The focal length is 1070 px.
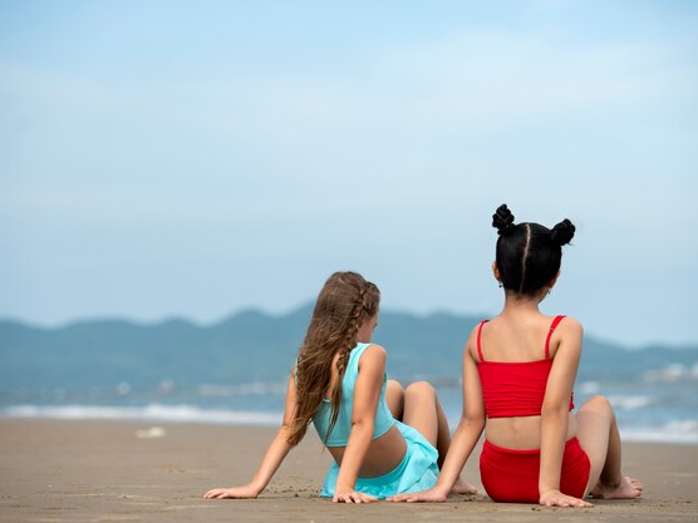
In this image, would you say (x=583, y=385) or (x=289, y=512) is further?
(x=583, y=385)

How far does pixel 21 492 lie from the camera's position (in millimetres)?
6174

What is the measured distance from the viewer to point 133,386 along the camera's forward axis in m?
43.9

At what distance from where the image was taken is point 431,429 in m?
5.88

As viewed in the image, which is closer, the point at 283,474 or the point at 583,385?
the point at 283,474

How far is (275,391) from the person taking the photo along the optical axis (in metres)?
31.5

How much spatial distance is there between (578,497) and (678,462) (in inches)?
181

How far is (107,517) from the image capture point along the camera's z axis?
4611 millimetres

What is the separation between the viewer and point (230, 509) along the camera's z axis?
15.8ft

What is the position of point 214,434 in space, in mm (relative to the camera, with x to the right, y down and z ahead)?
(-1725, 2215, 13617)

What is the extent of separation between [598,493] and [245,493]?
185 cm

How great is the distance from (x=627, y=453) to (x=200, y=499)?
6.10 metres

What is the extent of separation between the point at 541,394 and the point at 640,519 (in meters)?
0.74

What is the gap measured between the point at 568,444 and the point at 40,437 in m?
8.68

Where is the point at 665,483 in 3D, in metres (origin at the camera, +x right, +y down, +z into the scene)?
(2.21, 1.55, 7.45)

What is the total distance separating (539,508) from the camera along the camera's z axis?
480 centimetres

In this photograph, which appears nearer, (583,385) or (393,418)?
(393,418)

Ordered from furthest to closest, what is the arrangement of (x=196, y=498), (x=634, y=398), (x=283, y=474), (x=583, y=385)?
(x=583, y=385) > (x=634, y=398) > (x=283, y=474) > (x=196, y=498)

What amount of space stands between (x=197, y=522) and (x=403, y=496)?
3.96 feet

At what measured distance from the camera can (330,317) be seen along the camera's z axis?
519 centimetres

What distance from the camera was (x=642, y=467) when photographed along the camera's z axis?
29.1 feet

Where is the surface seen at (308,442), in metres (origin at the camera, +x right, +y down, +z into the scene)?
(-0.45, 2.00, 11.79)

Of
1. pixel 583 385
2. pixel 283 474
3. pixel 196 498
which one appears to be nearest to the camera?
pixel 196 498
